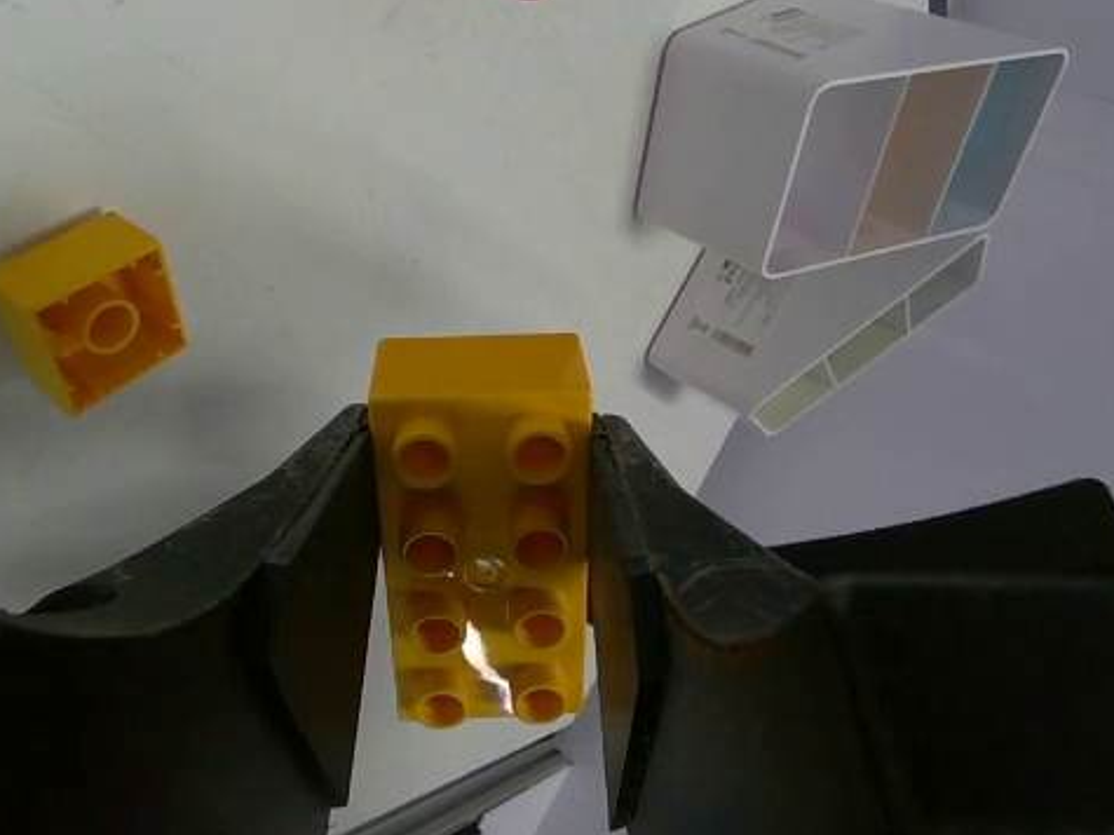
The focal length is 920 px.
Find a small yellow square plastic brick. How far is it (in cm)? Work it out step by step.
Location: (85, 301)
Edges: (18, 348), (166, 274)
Size in pixels = √((166 − 18)² + (348 − 274)²) = 165 px
Actual size ≈ 3.5 cm
Distance from the camera = focal length × actual size / size in pixels = 920 × 3.5 / 165 = 19.5 cm
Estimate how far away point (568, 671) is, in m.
0.152
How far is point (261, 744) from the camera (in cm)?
7.9
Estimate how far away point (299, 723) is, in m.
0.090
